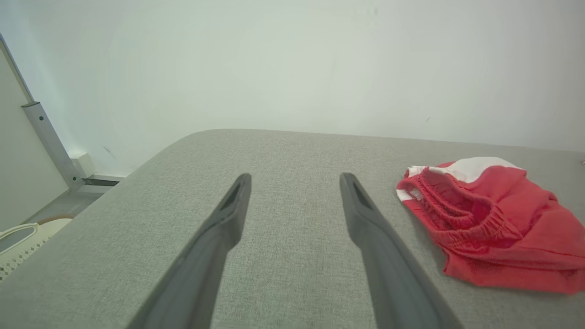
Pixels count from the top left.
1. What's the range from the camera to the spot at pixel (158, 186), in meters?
About 0.324 meters.
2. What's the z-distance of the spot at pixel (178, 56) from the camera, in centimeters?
About 60.5 centimeters.
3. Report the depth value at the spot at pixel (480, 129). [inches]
About 23.7 inches.
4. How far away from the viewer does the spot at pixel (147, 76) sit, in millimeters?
About 640 millimeters.
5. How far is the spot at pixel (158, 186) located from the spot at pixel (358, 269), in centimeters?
About 29.5 centimeters.
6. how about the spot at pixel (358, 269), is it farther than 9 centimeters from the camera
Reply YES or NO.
YES.
